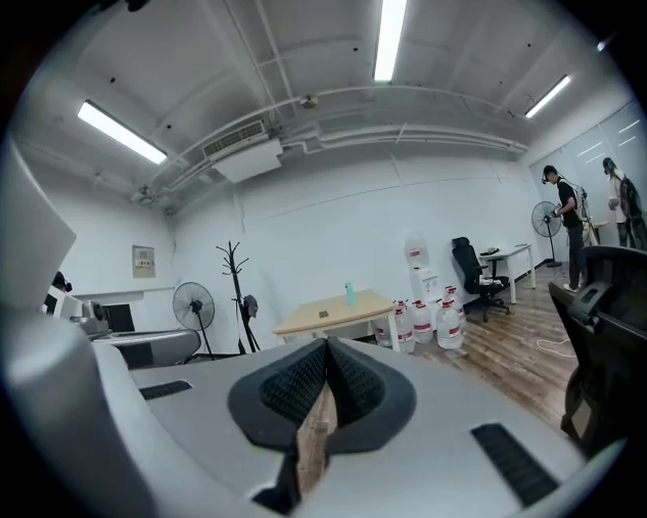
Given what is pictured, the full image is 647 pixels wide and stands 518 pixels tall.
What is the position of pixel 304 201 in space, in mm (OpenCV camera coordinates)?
(-316, -931, 2431)

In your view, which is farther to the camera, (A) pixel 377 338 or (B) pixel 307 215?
(B) pixel 307 215

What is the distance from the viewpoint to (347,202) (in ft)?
7.81

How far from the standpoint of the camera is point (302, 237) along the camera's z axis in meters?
2.39

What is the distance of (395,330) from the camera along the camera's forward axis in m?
1.17

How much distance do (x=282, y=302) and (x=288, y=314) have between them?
203 mm

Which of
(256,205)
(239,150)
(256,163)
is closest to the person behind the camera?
(239,150)

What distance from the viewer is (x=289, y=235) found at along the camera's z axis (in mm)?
2404

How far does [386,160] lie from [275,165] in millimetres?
1929

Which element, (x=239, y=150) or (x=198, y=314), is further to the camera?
(x=198, y=314)

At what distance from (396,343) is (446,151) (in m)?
3.71

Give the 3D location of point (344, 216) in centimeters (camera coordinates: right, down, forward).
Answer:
(33.4, -67.2, 236.5)

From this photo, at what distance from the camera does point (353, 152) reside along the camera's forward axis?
245.6 cm

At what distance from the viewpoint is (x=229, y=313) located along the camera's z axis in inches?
94.61

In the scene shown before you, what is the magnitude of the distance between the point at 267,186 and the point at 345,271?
1983mm

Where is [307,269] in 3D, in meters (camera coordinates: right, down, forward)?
(-0.249, 0.156, 2.350)

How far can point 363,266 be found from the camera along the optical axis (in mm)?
2291

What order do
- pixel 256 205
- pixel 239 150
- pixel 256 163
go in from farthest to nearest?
pixel 256 205 > pixel 256 163 > pixel 239 150

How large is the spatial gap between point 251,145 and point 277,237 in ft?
4.67

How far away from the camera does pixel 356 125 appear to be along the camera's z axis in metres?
2.15

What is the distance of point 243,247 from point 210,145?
1.64m

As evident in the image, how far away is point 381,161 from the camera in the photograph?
2.40 meters
